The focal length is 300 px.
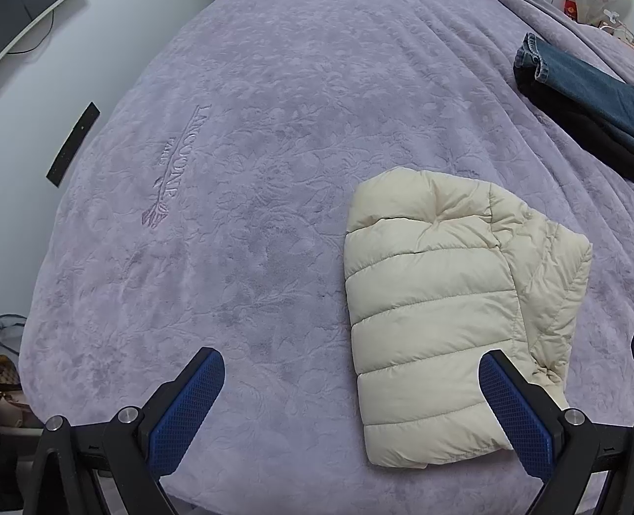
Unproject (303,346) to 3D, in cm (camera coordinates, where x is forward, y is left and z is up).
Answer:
(29.3, 1.4, -8.8)

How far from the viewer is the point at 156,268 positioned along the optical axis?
1.147 ft

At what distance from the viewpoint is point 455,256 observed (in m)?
0.224

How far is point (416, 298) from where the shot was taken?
0.216 meters

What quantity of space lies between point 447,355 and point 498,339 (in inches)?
1.81

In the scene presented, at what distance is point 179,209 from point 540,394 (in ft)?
1.365

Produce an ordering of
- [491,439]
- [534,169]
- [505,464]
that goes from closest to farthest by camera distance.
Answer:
1. [491,439]
2. [505,464]
3. [534,169]

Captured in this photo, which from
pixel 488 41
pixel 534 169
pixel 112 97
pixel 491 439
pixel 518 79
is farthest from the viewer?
pixel 112 97

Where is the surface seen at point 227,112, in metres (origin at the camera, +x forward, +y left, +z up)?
(0.443, 0.150, 0.235)

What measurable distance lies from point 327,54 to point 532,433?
2.058 ft

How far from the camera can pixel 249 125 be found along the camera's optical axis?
0.422 m

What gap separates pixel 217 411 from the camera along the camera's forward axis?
0.909 ft

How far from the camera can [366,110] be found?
1.361ft

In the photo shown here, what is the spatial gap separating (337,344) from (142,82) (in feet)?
2.266

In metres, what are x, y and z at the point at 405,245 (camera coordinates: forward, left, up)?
(0.235, -0.070, 0.010)

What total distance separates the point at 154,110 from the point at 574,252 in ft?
2.181

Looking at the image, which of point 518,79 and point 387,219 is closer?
point 387,219

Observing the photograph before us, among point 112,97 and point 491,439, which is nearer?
point 491,439

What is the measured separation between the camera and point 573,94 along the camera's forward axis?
1.097 feet

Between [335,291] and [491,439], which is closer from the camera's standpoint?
[491,439]

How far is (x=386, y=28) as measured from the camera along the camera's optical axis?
534 millimetres

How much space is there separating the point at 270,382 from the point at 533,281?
0.852 ft

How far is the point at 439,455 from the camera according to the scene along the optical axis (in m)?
0.183
